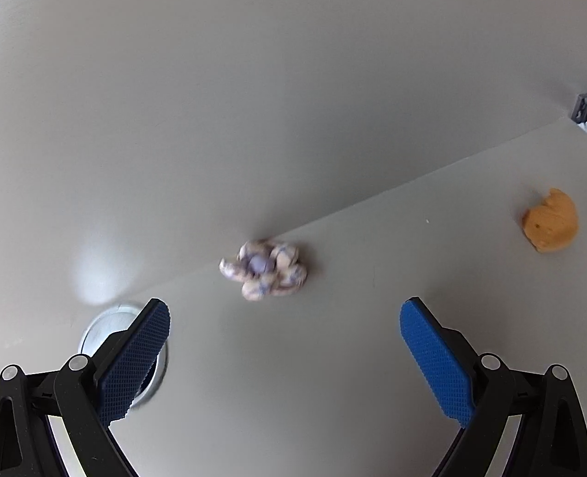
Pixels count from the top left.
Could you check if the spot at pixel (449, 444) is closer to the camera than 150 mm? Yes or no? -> yes
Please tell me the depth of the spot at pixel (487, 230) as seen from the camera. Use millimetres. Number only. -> 160
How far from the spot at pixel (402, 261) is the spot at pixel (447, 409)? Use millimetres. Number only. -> 99
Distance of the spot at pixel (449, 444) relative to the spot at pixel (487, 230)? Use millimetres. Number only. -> 135
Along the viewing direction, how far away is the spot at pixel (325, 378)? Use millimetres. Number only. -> 122
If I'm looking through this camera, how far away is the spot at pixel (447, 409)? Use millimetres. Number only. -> 66
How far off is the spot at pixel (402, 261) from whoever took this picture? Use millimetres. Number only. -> 155
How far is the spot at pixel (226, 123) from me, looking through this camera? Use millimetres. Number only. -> 140
